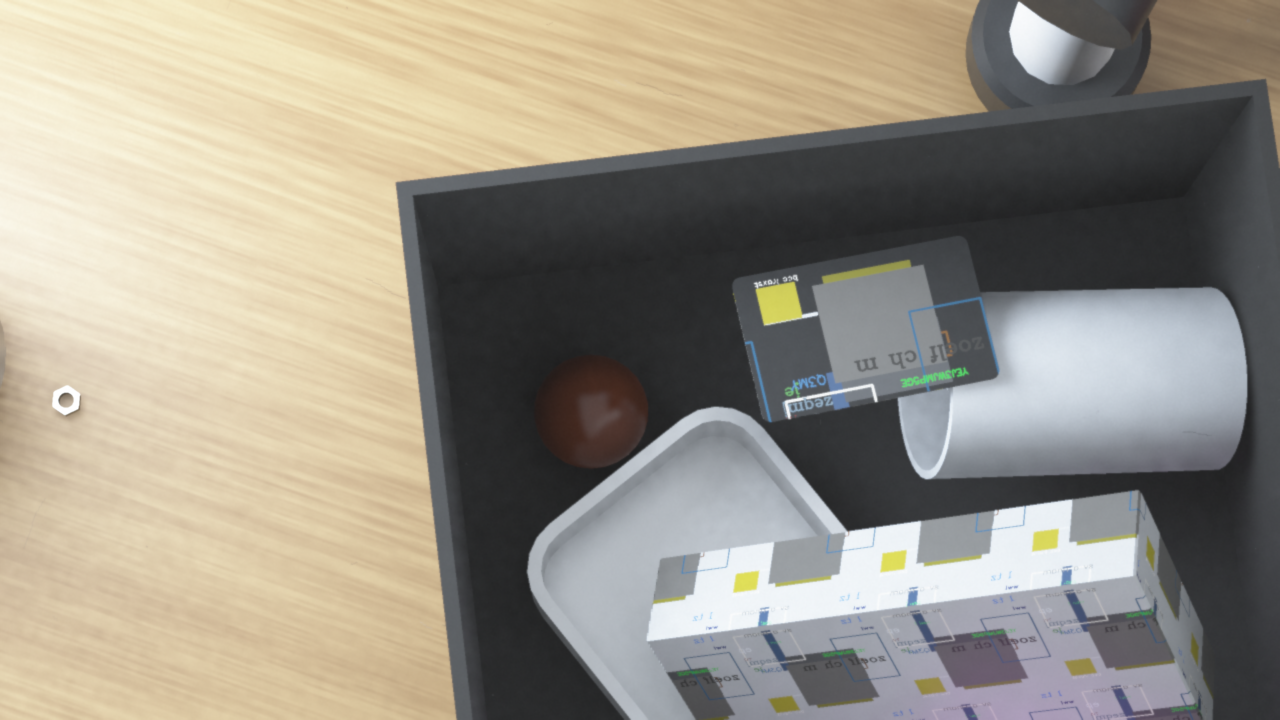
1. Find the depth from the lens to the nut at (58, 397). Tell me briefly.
It's 1.46 m away.
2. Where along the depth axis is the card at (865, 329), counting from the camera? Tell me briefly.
Roughly 1.35 m.
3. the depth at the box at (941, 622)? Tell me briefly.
1.29 m, roughly.
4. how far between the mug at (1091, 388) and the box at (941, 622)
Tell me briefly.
roughly 0.12 m
